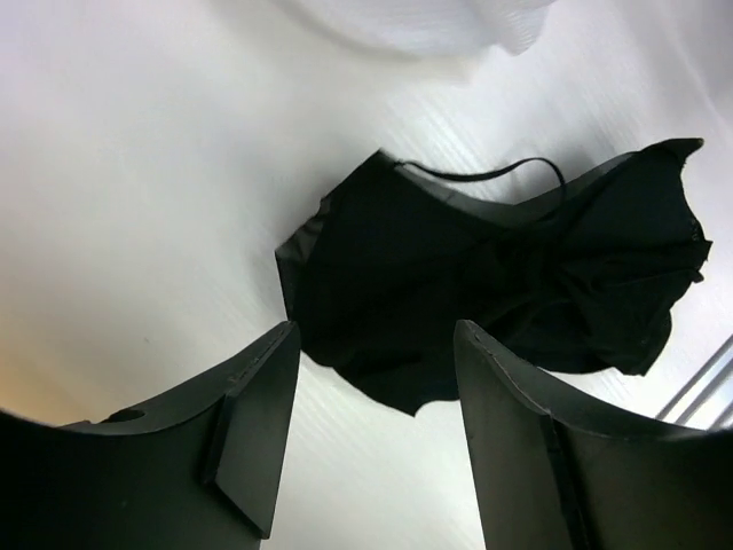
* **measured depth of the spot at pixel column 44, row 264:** 23.3 cm
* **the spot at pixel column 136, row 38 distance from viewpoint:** 23.3 cm
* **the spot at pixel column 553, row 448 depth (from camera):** 6.5 cm
